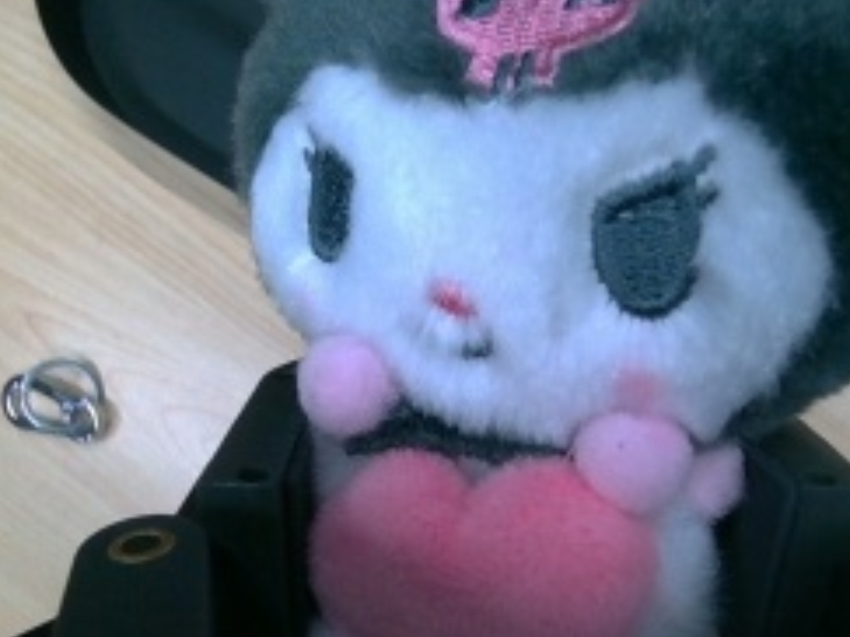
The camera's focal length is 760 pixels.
Turning the camera which way, right or left, would fail to move the silver carabiner clip located at (57, 404) toward the centre of the frame?
(a) left
(b) right
-> b
Raising the minimum range of a depth filter until one of the plush located at (617, 180) or the silver carabiner clip located at (57, 404) is dropped, which goes first?
(a) the plush
(b) the silver carabiner clip
-> a
Rebuilding this photo as paper cutout layers, should the plush located at (617, 180) be placed behind the silver carabiner clip located at (57, 404)?
(a) no
(b) yes
-> a
If the silver carabiner clip located at (57, 404)'s image x-coordinate (increasing rightward) were mistakenly reported using the plush located at (617, 180)'s, would the value be too large or too small?
(a) too small
(b) too large
-> b
